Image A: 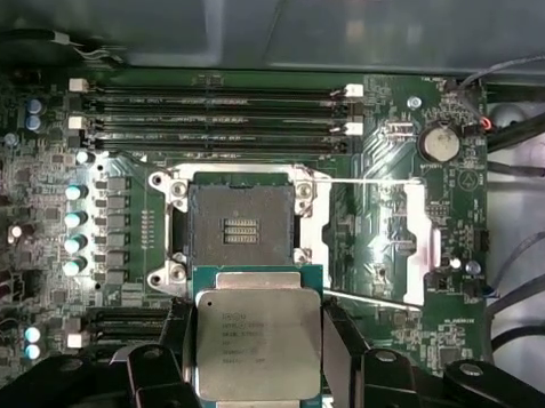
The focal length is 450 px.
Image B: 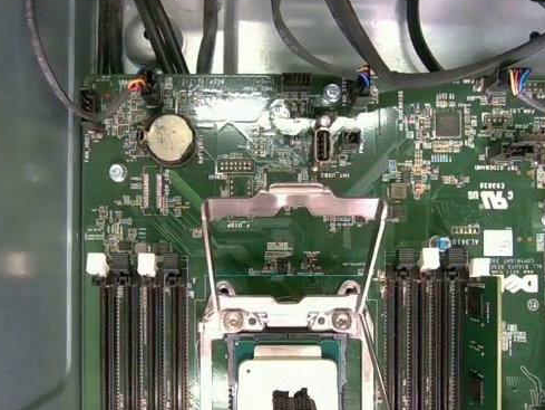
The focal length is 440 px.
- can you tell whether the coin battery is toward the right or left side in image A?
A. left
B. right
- B
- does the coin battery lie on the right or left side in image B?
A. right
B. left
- B
